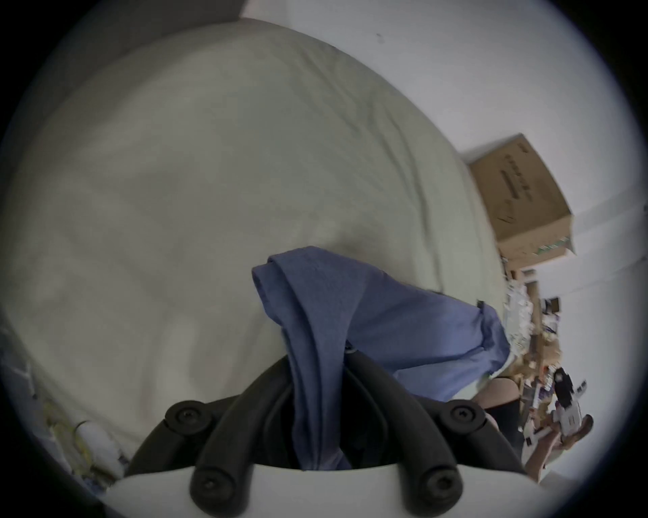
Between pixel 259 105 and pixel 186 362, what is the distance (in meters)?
0.28

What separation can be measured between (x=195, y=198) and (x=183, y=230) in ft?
0.09

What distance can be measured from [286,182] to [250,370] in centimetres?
16.2

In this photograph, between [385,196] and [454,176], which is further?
[454,176]

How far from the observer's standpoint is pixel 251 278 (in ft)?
0.43

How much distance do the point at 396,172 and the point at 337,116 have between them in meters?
0.13

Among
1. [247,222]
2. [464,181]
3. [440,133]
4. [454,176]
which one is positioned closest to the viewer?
[247,222]

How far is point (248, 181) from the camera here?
152mm

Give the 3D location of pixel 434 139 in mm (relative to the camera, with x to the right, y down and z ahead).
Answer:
(432, -475, 577)

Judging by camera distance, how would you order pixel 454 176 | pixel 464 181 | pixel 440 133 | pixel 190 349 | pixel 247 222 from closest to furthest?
pixel 190 349 < pixel 247 222 < pixel 454 176 < pixel 464 181 < pixel 440 133

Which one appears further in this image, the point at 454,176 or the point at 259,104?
the point at 454,176

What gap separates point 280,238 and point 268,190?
47 millimetres

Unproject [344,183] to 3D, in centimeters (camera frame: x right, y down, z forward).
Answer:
(2.3, -8.8, 21.0)

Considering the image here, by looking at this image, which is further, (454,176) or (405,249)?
(454,176)

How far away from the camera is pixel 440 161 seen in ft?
1.61

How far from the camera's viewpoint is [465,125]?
0.70 meters

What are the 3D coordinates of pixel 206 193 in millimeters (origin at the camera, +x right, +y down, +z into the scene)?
(-95, -53, 131)

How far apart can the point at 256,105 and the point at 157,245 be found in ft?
0.66

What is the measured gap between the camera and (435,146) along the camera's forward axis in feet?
1.77

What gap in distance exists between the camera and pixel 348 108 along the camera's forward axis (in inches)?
11.14

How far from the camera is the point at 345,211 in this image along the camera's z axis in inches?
7.81

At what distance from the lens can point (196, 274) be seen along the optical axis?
114 millimetres

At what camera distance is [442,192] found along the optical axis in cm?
38.4
